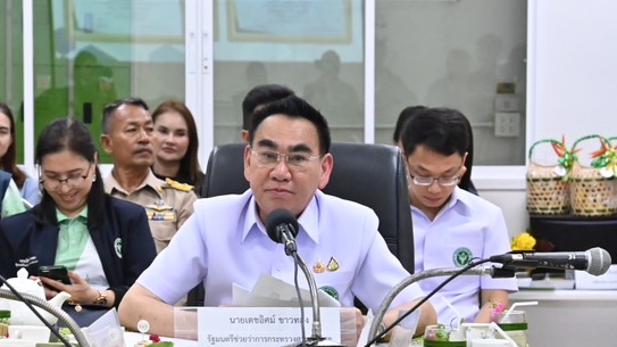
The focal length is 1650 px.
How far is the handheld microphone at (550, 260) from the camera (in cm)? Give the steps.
Opposite edges: (493, 263), (611, 261)
Real size across the line of sight ≈ 18.8 cm
Apparent size = √((611 − 493)² + (263 − 261)²) = 118 px
Distance from the camera = focal length × real size ÷ apparent size = 1650 × 18.8 ÷ 118 = 262.9 cm
